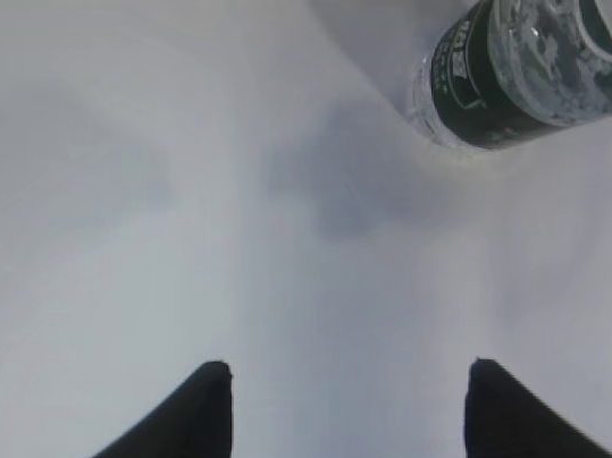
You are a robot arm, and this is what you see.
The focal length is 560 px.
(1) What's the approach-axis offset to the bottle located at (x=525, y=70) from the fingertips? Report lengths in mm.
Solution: Roughly 89 mm ahead of the tips.
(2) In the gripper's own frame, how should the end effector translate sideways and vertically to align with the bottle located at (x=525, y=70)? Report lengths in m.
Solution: Go 0.057 m right and 0.063 m up.
